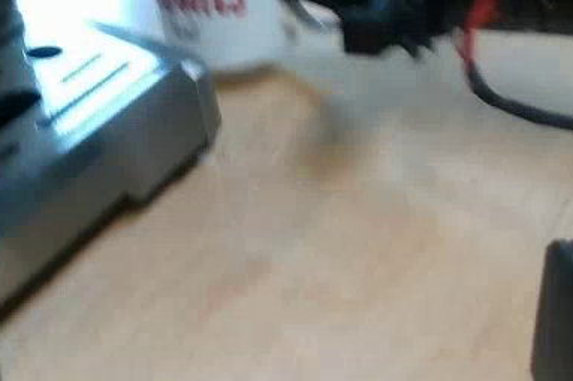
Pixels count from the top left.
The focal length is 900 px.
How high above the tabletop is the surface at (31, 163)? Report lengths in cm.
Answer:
5.4
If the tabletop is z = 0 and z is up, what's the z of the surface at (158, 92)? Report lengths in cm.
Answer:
5.3
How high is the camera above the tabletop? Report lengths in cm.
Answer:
28.3
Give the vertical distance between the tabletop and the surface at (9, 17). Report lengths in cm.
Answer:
5.4
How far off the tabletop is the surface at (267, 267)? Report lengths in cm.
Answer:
0.0
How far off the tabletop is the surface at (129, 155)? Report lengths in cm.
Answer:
3.9
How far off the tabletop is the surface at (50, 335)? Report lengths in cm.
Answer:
0.0
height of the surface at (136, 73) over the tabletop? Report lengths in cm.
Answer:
5.5
